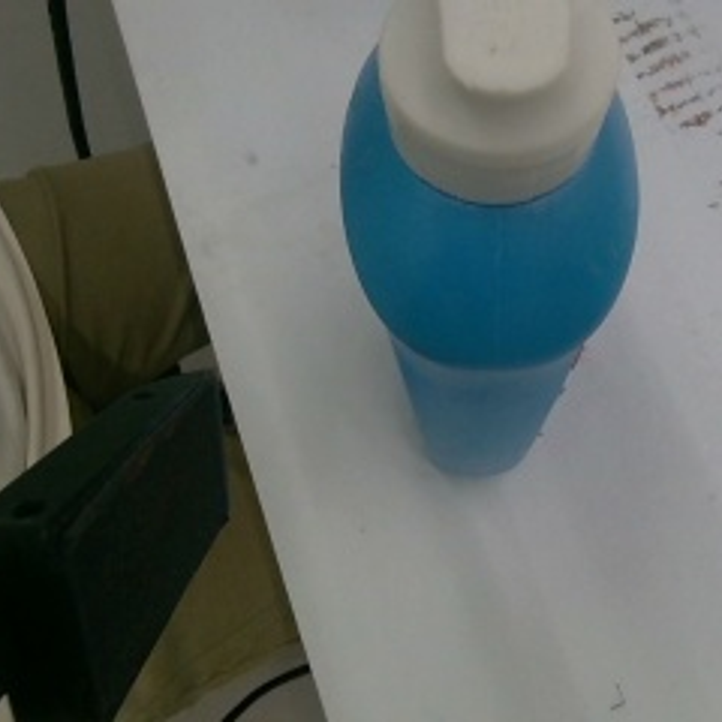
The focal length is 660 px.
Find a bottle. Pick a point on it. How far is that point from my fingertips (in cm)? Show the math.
Where the fingertips would meet: at (501, 398), depth: about 11.2 cm
Bottle: at (488, 166), depth: about 8.6 cm
Ahead = object depth - fingertip depth = 8.6 - 11.2 = -2.6 cm
Right of the fingertips: about -0.4 cm
Down from the fingertips: about -3.2 cm
Straight-line distance = sqrt(ahead^2 + right^2 + down^2) = sqrt((-2.6)^2 + (-0.4)^2 + (-3.2)^2) = 4.1 cm
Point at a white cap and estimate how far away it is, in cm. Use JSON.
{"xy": [497, 67], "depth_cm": 7.4}
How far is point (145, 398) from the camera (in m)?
0.087
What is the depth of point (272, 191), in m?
0.296
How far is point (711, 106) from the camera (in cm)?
30.4
